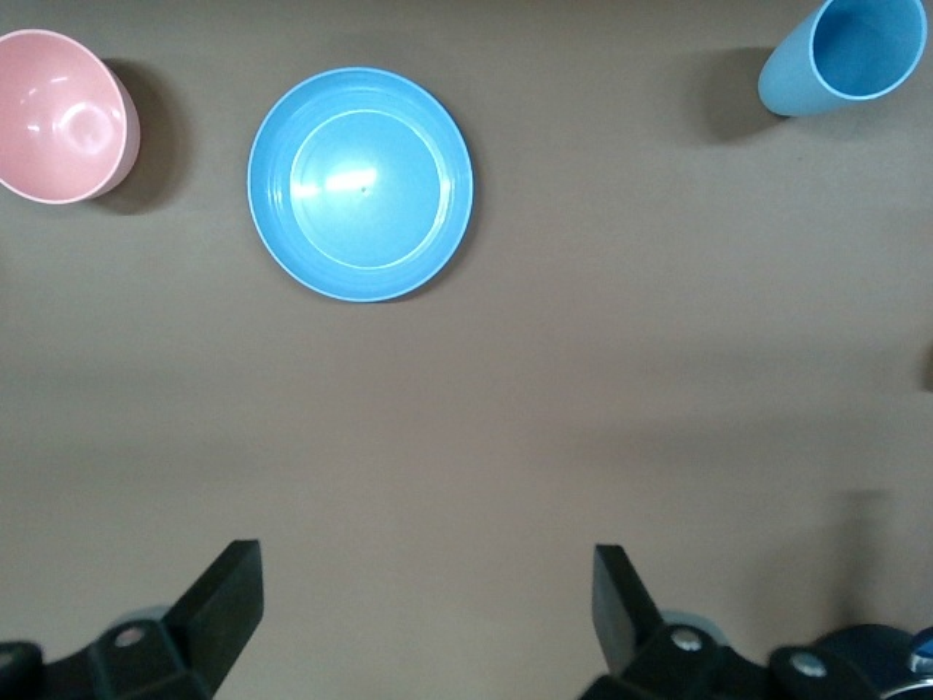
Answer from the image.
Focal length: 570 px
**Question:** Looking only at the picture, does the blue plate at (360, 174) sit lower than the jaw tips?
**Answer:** no

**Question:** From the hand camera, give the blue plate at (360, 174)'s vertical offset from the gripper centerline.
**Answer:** 0.179 m up

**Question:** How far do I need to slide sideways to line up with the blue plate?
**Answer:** 0.084 m to the left

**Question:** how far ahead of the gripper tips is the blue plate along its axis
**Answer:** 0.366 m

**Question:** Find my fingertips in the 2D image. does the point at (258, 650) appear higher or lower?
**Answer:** lower

